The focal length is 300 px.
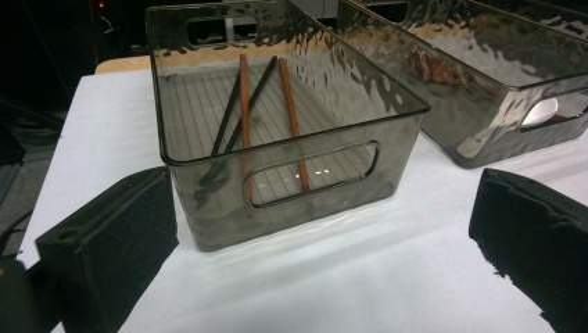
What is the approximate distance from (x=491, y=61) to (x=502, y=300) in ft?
0.992

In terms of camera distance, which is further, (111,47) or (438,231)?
(111,47)

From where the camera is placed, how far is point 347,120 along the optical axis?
27.8 centimetres

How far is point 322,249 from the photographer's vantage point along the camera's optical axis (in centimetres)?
19.6

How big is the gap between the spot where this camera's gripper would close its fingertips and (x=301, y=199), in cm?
7.6

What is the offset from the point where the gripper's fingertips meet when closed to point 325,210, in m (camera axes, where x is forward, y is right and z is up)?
(0.094, 0.012, -0.022)

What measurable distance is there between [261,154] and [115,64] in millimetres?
391

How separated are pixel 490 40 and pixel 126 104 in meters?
0.422

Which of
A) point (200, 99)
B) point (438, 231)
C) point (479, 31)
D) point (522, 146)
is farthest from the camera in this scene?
point (479, 31)

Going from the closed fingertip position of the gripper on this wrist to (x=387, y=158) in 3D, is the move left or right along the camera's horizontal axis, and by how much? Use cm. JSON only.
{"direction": "right", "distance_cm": 5.1}

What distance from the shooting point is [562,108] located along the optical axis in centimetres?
27.1

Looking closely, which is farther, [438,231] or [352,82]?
[352,82]

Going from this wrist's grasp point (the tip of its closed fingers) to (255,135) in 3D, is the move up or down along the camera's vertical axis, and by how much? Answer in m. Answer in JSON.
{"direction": "up", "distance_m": 0.037}

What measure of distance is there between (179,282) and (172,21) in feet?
0.913

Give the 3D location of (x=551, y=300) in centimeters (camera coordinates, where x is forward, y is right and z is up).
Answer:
(6.4, 5.5, -2.8)

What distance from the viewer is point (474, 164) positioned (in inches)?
9.92

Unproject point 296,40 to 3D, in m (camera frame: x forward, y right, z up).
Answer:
(0.349, 0.002, 0.146)

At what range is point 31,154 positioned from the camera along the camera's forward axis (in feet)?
3.963

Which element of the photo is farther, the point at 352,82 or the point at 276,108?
the point at 276,108

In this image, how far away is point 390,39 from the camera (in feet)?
0.986

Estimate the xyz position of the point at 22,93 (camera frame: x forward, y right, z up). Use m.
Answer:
(1.152, -1.045, 0.283)

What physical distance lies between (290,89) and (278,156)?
0.193 meters

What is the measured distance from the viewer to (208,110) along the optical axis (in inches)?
12.13

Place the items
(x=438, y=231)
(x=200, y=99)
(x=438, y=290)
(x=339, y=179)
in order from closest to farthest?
1. (x=438, y=290)
2. (x=438, y=231)
3. (x=339, y=179)
4. (x=200, y=99)

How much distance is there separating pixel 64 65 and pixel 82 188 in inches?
48.47

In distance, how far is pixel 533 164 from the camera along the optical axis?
264mm

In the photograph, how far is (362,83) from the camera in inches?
9.63
